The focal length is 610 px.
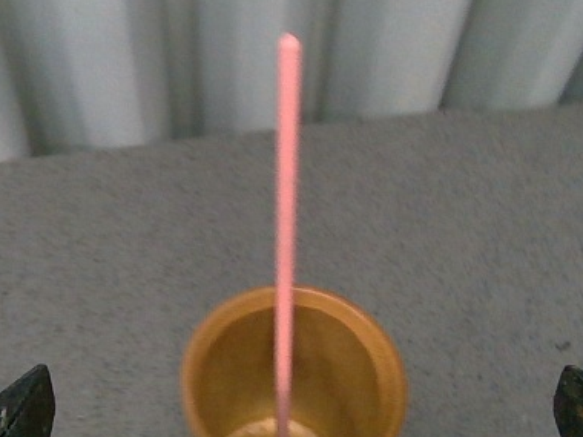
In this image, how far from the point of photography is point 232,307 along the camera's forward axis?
0.779ft

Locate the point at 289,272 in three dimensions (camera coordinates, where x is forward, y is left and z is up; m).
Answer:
(0.234, 0.001, -0.021)

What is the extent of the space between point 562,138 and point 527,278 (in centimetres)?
16.7

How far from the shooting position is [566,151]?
52.5cm

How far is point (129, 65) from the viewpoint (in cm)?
43.6

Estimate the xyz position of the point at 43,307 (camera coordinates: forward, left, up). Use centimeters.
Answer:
(37.6, 15.8, -5.7)

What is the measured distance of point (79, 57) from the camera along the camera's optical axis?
435mm

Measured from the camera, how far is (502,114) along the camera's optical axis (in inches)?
21.77

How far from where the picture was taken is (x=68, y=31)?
1.380 feet

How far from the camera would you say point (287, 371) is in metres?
0.25

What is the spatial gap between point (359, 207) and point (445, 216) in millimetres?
63

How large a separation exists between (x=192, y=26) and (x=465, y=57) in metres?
0.25

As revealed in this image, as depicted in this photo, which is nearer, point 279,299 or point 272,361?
point 279,299

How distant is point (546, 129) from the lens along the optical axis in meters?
0.54

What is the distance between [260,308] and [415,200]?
0.837 ft

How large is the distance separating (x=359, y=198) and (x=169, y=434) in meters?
0.23

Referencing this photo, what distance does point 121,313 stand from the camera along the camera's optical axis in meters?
0.38

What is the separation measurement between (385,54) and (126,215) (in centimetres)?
25.1

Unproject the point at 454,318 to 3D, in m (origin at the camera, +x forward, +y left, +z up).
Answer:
(0.399, -0.104, -0.065)

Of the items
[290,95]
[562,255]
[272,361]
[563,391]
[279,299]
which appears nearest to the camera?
[563,391]

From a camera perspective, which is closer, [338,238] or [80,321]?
[80,321]

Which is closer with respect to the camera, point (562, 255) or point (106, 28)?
point (106, 28)

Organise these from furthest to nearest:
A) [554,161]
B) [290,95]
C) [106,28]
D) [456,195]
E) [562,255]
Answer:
[554,161] → [456,195] → [562,255] → [106,28] → [290,95]
